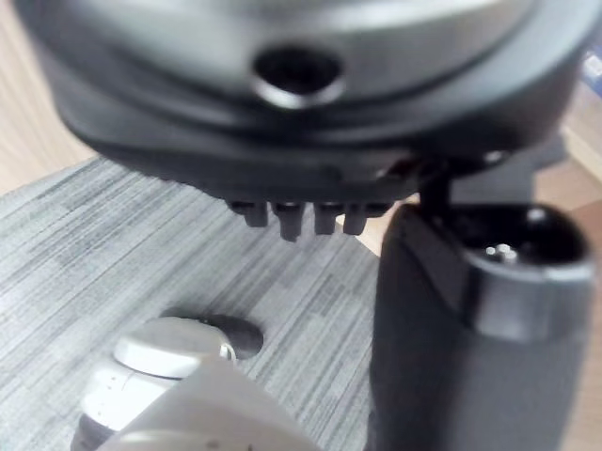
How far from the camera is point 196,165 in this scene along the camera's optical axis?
52 mm

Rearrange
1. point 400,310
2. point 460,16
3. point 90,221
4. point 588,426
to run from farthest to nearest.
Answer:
1. point 90,221
2. point 588,426
3. point 400,310
4. point 460,16

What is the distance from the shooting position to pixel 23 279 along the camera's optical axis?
1.412 ft

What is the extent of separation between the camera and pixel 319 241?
0.604m

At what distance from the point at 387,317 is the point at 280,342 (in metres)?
0.487

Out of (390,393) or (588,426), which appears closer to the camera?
(390,393)

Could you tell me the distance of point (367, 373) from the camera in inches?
21.54

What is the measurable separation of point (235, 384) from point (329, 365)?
39.5cm

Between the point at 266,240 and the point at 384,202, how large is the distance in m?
0.511

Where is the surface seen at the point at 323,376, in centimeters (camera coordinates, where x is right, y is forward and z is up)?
(1.7, 52.0, -24.7)

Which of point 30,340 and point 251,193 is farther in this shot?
point 30,340

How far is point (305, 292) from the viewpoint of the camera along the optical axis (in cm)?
56.0

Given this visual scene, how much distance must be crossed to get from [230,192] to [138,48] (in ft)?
0.100

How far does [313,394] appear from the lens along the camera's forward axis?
506 mm

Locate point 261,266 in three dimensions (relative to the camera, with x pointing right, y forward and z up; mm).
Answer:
(-104, 549, -46)

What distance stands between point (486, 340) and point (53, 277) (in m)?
0.598

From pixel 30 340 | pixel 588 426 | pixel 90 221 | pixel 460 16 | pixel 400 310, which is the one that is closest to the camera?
pixel 460 16

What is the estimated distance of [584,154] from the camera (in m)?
0.260

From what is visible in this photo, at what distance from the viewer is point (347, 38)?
0.127 feet

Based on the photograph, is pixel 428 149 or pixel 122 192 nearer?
pixel 428 149

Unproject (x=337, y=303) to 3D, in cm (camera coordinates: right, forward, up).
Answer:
(4.8, 57.3, -12.5)

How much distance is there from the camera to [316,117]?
4.4 cm

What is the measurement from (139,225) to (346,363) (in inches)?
18.28
